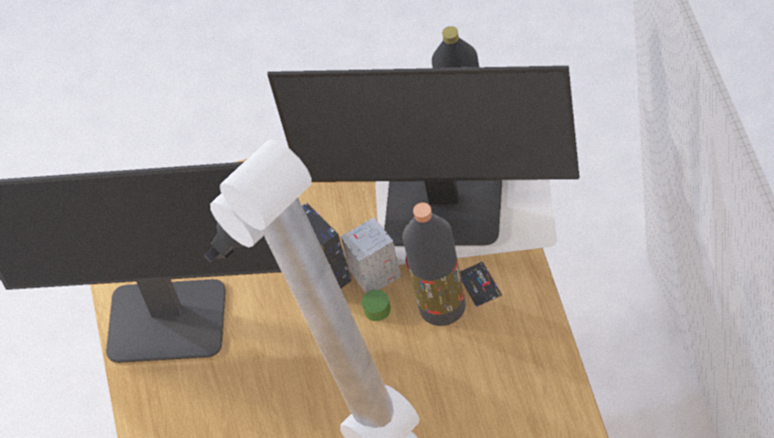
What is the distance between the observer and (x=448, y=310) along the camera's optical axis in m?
3.666

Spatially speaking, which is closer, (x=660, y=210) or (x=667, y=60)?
(x=667, y=60)

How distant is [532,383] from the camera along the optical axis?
360.9 cm

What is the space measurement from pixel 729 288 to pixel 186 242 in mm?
1000

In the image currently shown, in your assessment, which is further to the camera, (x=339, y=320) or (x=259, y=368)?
(x=259, y=368)

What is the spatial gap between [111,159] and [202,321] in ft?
4.249

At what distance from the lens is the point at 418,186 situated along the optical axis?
387.8cm

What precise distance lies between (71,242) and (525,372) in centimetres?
84.2

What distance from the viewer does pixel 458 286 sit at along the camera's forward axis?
11.940 ft

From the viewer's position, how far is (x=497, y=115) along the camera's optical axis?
3586mm

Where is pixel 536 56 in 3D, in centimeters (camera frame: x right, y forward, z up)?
(36.8, 497.8, 40.2)

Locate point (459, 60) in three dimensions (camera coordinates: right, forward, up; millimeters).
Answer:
(134, 3718, 292)

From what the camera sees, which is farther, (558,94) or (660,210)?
(660,210)

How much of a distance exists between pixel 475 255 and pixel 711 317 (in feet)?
1.757

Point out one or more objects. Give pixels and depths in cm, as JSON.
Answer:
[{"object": "monitor", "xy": [433, 136], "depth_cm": 365.3}, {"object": "card", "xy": [479, 284], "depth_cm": 374.4}]

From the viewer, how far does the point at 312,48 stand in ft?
16.695

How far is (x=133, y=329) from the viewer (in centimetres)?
377.9

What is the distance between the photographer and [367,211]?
152.53 inches
